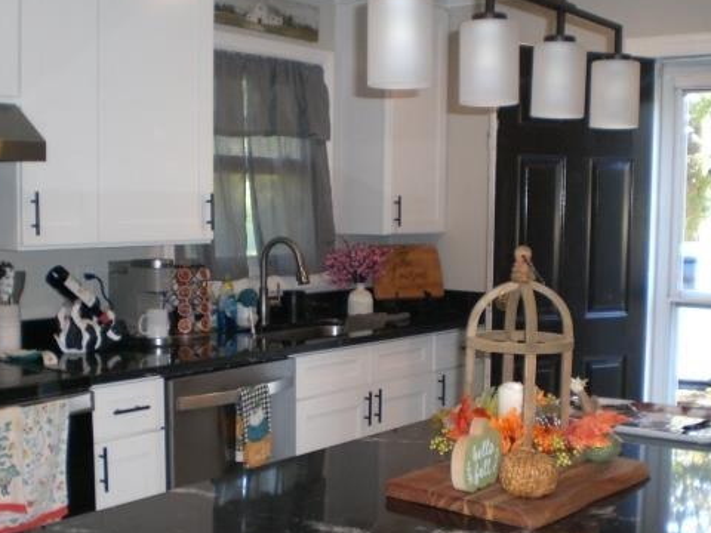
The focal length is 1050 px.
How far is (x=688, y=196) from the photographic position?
511 centimetres

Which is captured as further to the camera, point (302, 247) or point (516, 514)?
point (302, 247)

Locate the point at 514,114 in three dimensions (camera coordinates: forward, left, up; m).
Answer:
(4.82, -0.73, 0.70)

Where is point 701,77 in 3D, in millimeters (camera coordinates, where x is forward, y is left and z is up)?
(5005, -1648, 900)

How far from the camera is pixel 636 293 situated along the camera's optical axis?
5010mm

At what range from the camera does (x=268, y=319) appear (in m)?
4.66

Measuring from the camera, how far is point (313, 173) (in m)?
5.13

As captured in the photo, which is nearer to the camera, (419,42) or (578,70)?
(419,42)

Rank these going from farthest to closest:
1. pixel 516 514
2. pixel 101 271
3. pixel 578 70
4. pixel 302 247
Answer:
pixel 302 247 > pixel 101 271 > pixel 578 70 > pixel 516 514

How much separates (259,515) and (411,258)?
337 centimetres

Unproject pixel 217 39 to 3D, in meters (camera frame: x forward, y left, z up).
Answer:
(4.60, 0.61, 1.00)

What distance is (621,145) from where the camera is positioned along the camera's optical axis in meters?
4.90

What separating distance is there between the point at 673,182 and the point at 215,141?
2.23m

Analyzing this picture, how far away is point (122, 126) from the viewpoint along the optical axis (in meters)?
3.81

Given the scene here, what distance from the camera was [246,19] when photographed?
187 inches

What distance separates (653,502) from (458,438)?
44 cm

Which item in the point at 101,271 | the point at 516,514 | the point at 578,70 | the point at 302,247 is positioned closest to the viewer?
the point at 516,514

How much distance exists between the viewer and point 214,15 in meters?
4.37

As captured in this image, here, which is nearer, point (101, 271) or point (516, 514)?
point (516, 514)

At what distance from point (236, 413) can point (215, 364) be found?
0.23 meters

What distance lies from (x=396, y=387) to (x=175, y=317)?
1072mm

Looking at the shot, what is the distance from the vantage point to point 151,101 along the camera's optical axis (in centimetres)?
391

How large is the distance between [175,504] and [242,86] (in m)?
2.91
